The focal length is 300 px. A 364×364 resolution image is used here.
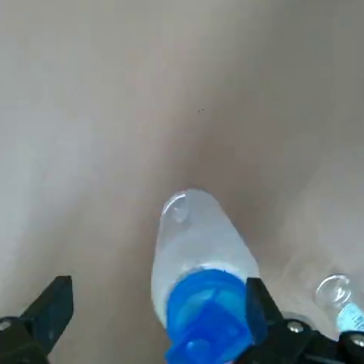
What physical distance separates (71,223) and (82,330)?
0.17m

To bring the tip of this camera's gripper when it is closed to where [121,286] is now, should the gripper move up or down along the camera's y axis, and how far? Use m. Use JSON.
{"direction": "down", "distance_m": 0.106}

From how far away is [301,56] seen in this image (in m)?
0.39

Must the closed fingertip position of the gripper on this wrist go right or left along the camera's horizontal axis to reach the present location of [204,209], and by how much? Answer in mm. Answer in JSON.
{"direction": "right", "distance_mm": 37}

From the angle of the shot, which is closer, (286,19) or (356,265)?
(286,19)

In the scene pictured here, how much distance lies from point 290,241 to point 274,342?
0.37 metres

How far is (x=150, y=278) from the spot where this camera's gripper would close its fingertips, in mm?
303

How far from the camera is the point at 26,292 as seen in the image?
0.44 metres

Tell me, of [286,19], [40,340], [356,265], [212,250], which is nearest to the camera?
[40,340]

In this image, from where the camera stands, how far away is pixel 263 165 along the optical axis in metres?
0.42

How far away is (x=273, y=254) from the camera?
438 mm

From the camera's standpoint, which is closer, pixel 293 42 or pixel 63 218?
pixel 293 42

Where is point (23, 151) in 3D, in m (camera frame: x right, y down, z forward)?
(-0.222, -0.042, 0.406)

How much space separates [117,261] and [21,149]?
8.30 inches

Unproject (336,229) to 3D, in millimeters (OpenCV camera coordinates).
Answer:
(226, 70, 433)

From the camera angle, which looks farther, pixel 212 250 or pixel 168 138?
pixel 168 138

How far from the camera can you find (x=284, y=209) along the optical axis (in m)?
0.43

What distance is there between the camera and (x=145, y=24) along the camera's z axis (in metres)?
0.38

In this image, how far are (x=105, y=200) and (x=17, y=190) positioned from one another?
0.416 feet

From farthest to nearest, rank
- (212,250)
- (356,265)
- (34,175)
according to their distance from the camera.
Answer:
(356,265), (34,175), (212,250)

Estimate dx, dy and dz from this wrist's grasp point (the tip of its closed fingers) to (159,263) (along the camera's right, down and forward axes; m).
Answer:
(-0.007, 0.012, 0.076)

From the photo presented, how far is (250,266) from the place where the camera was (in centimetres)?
21.0

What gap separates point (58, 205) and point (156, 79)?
0.22 meters

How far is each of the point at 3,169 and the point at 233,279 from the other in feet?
1.22

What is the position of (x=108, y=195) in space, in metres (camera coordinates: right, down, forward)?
(-0.105, 0.020, 0.419)

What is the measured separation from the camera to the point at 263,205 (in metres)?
0.43

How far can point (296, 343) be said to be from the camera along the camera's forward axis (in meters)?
0.09
